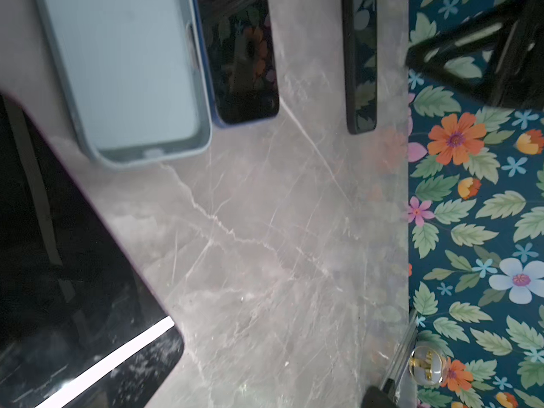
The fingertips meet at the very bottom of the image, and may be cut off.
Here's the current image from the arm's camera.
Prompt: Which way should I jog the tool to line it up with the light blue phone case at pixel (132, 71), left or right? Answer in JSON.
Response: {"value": "left"}

